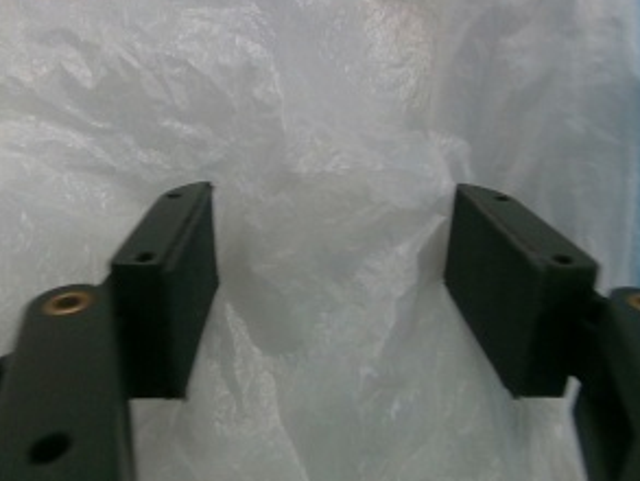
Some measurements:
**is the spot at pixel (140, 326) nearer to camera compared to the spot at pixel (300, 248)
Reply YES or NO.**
YES

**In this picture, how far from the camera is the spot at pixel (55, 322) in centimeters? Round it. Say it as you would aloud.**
six centimetres

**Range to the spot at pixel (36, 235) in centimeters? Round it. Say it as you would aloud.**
twelve centimetres

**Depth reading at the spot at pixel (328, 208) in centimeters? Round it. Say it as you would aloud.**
twelve centimetres

